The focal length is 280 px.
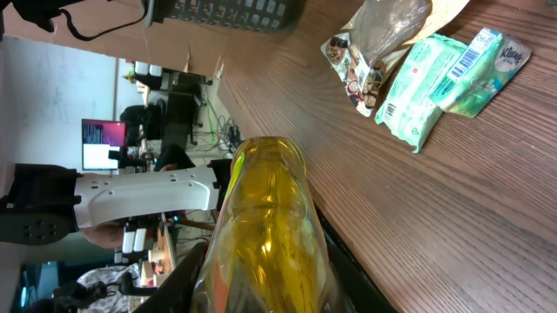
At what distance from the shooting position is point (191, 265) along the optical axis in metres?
0.075

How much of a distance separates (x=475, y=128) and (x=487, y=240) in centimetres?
11.3

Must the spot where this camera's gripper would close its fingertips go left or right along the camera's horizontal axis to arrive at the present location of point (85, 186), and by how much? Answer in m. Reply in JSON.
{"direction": "left", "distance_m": 0.262}

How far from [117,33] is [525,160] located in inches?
36.08

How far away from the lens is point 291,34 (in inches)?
23.53

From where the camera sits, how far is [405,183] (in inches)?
14.07

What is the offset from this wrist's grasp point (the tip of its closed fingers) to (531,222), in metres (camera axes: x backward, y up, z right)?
(-0.154, -0.025, 0.228)

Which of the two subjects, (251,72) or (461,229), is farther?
(251,72)

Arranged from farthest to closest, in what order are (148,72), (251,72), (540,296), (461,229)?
1. (148,72)
2. (251,72)
3. (461,229)
4. (540,296)

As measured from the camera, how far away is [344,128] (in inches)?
17.92

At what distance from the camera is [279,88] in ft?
2.078

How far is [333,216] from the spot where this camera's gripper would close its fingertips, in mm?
387

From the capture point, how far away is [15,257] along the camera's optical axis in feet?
8.943

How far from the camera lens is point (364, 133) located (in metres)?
0.419

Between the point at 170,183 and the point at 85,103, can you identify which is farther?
the point at 85,103

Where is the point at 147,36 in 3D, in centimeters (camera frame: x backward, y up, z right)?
(-82.5, 34.8, -37.8)

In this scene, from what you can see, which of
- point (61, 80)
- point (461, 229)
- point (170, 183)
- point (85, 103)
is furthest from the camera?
point (85, 103)

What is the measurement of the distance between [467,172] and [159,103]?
2.442 metres

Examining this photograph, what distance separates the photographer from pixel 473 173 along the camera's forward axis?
0.951ft

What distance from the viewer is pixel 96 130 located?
2.650 m

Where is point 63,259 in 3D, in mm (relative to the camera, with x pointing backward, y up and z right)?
(-3227, -1215, -2463)

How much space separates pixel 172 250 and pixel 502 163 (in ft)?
5.776

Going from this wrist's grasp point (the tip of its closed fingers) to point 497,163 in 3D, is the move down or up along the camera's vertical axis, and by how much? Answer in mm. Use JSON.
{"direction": "up", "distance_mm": 26}

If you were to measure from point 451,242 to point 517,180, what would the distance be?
0.092 meters

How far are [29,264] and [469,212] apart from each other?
160.99 inches

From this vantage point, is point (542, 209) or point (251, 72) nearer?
point (542, 209)

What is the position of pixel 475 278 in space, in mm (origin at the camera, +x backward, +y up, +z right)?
(-283, -126, 203)
